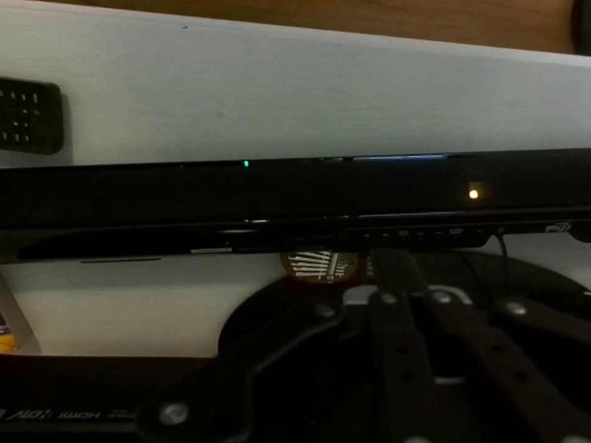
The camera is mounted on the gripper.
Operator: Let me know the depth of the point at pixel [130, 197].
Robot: ~33.6 centimetres.
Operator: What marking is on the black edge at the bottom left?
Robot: HDTV and HDMI lettering, mirrored
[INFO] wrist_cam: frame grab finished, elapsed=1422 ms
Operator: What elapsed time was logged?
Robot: The logged elapsed time was 1422 ms.
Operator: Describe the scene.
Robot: A long, glossy black device stretches across a pale surface, with a black remote to the left and a round brown object with metal strips partly hidden behind the device. Dark gripper parts with screws fill the lower right, and a black edge with printed lettering sits at the bottom left.
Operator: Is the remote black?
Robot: Yes, it's black.
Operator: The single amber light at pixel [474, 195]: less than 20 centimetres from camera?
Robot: No.
